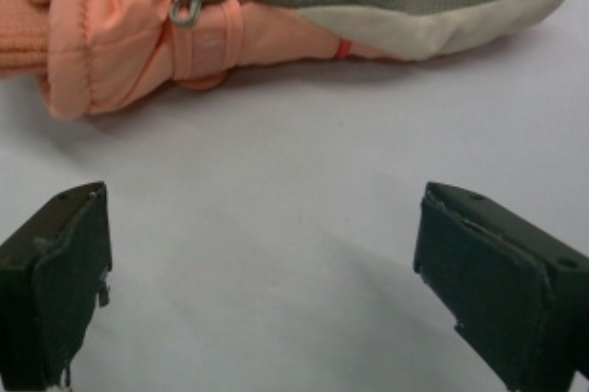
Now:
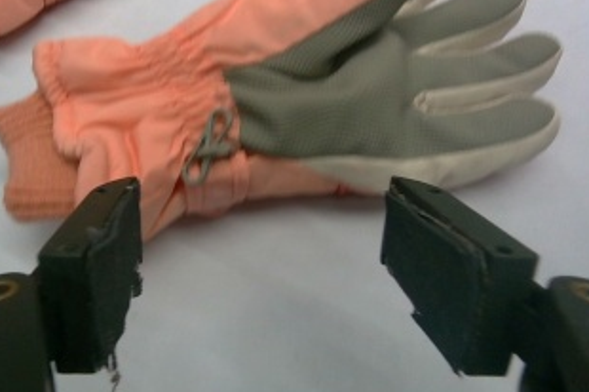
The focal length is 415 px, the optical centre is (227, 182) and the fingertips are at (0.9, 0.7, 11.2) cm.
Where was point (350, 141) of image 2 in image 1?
out of view
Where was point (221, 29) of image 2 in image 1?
out of view
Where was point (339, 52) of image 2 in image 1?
out of view
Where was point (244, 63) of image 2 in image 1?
out of view
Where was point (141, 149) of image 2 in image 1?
out of view
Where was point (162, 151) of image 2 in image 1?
out of view
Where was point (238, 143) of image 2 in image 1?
out of view
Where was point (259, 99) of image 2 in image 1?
out of view
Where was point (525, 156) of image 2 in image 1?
[537, 10]
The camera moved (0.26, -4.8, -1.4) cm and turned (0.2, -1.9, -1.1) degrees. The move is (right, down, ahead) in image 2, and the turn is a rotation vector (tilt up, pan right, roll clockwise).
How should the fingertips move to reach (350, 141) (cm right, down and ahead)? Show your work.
In image 1: out of view, so can't triangulate
Estimated depth: about 14.5 cm
Right of the camera = (x - centre x) * depth / focal length = (350 - 227) * 14.5 / 415 = 4.3 cm
Down from the camera = (y - centre y) * depth / focal length = (141 - 182) * 14.5 / 415 = -1.4 cm
From the fingertips = (right, down, depth) - fingertips = (4.3, -1.4, 14.5) - (0.9, 0.7, 11.2) = (3.4, -2.1, 3.3) cm
Is that point where the fingertips would close? no
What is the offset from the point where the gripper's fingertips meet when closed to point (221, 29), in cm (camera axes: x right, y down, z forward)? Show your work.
In image 1: out of view, so can't triangulate
Estimated depth: about 15.4 cm
Right of the camera = (x - centre x) * depth / focal length = (221 - 227) * 15.4 / 415 = -0.2 cm
Down from the camera = (y - centre y) * depth / focal length = (29 - 182) * 15.4 / 415 = -5.7 cm
From the fingertips = (right, down, depth) - fingertips = (-0.2, -5.7, 15.4) - (0.9, 0.7, 11.2) = (-1.1, -6.4, 4.2) cm
Is that point where the fingertips would close? no
